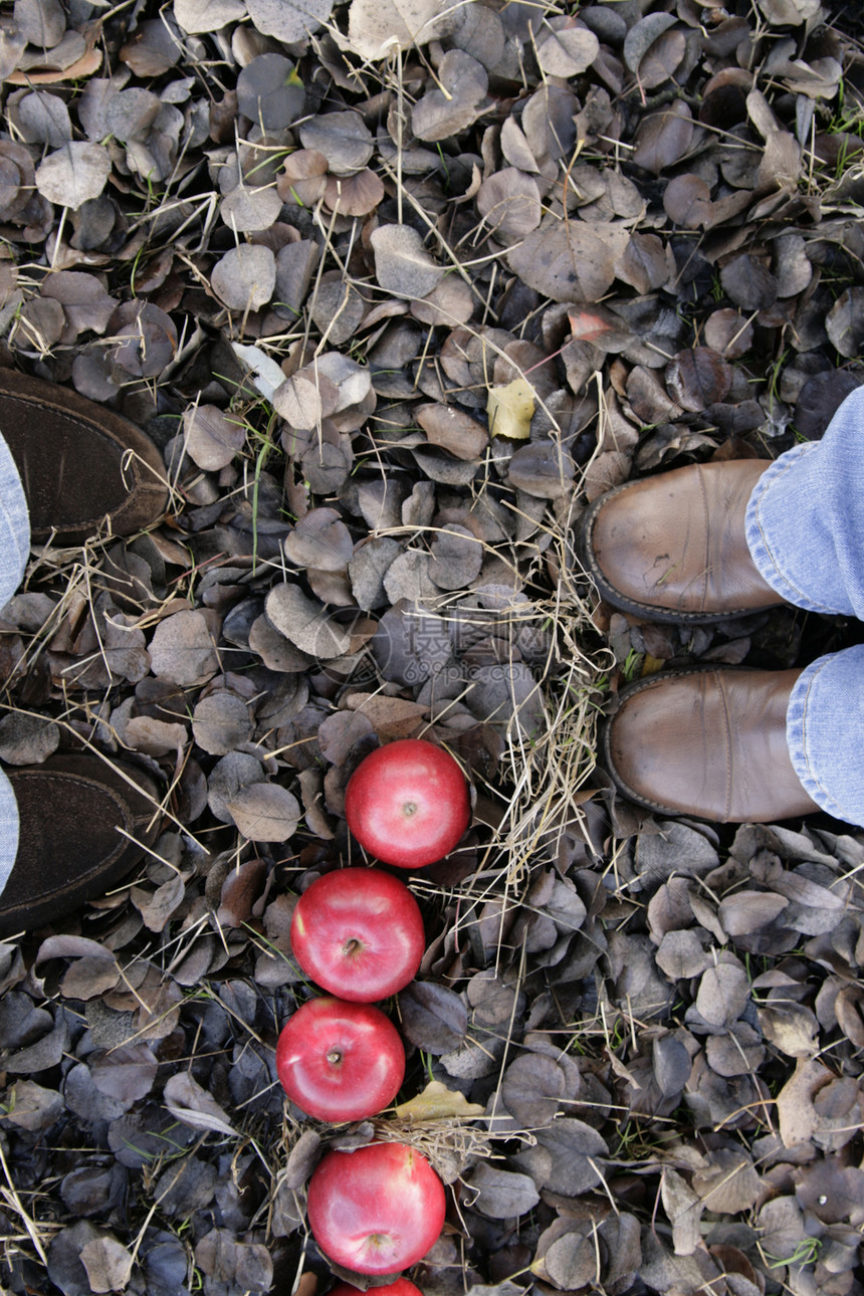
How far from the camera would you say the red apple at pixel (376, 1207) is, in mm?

636

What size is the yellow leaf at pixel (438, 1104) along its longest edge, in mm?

56

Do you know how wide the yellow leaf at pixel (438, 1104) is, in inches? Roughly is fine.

1

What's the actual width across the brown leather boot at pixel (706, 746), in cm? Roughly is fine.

10

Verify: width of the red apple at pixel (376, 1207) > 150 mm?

no

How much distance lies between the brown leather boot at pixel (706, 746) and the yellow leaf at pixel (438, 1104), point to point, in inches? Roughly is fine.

11

